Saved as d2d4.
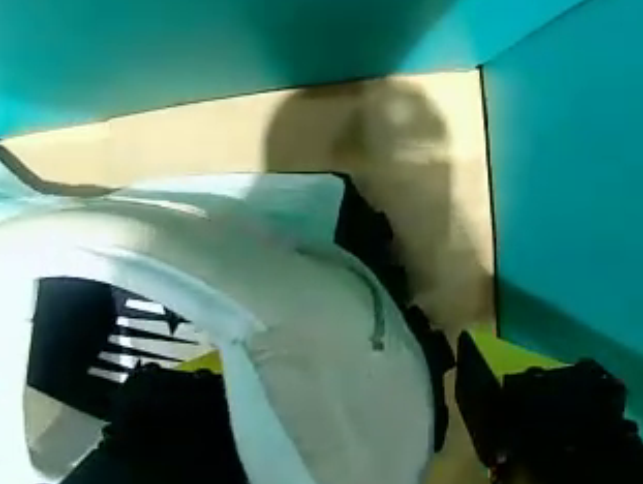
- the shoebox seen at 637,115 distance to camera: 7cm.
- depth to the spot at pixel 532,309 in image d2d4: 14cm.
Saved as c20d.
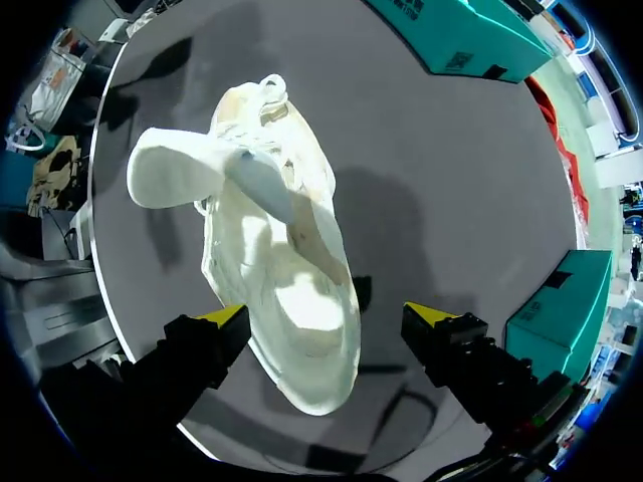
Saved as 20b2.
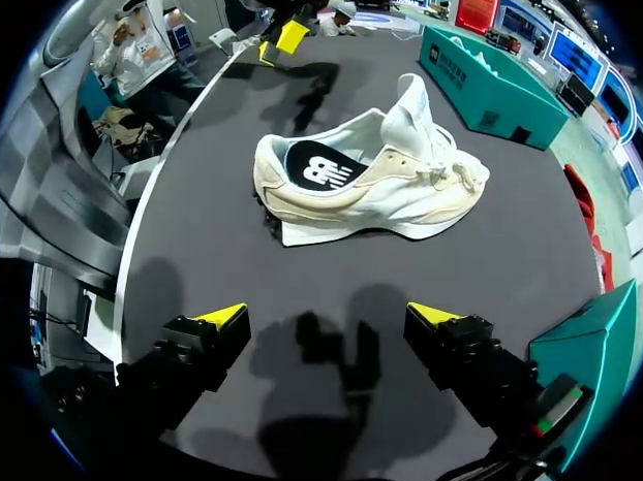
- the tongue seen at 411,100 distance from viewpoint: 13cm.
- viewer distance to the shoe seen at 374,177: 17cm.
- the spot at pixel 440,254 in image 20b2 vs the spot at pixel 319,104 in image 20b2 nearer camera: The spot at pixel 440,254 in image 20b2.
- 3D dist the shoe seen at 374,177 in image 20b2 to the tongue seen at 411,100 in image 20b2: 7cm.
